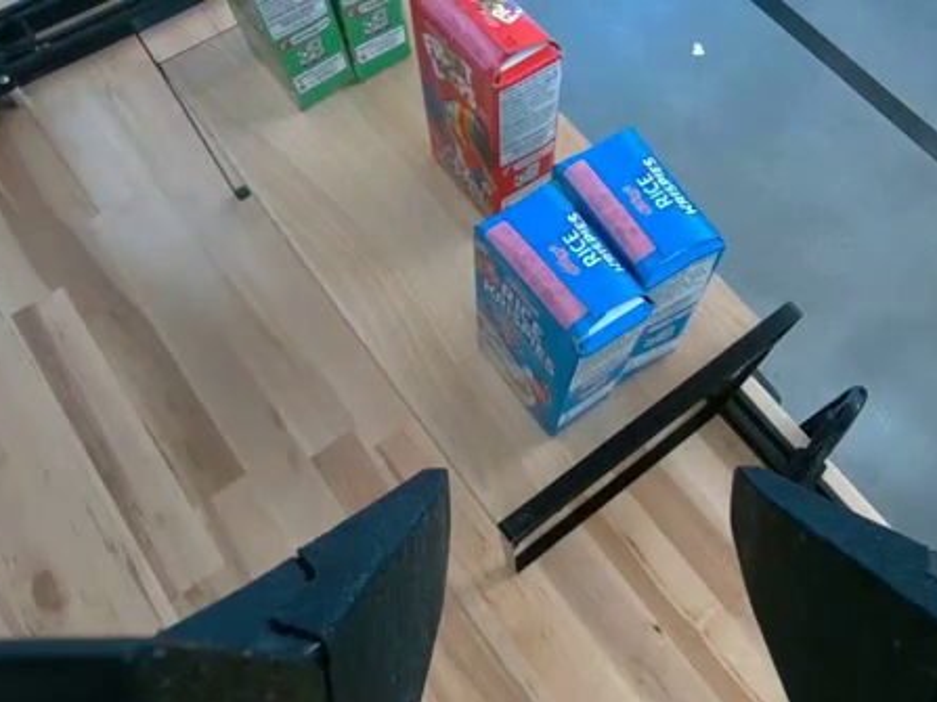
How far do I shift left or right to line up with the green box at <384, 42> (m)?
0.110 to the left

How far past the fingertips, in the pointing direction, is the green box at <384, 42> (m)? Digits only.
0.396

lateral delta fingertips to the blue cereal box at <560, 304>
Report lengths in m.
0.001 to the left

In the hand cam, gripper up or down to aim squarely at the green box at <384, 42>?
up

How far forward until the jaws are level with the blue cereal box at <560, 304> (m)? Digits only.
0.162

